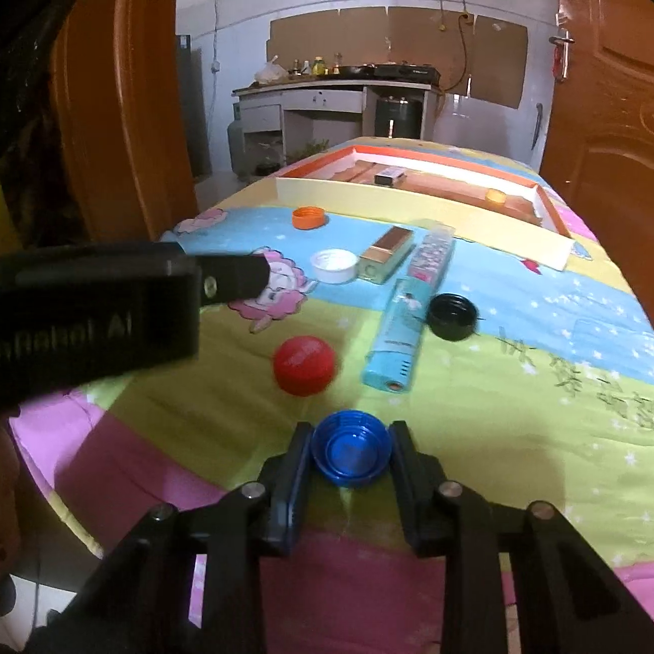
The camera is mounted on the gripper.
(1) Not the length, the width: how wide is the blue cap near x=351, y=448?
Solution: 29 mm
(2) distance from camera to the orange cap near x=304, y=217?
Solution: 266 mm
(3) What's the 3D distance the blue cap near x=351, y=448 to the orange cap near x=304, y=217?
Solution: 228 mm
